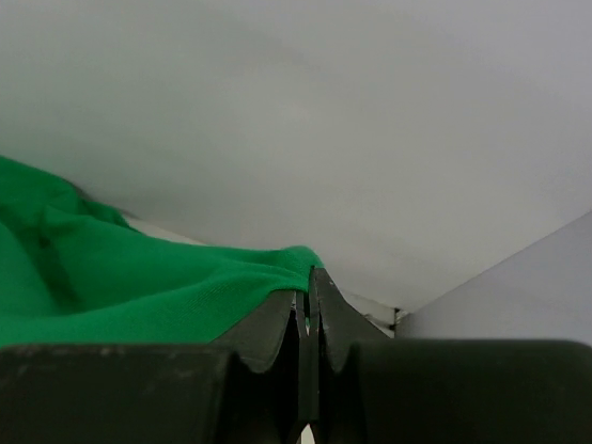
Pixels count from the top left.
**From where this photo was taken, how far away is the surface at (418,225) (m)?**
0.380 metres

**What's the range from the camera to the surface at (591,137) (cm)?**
27.9 centimetres

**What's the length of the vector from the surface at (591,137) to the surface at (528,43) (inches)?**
3.6 inches

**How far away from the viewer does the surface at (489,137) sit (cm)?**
29.2 centimetres

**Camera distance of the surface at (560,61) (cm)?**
24.2 centimetres

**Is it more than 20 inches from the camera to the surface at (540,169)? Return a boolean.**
False

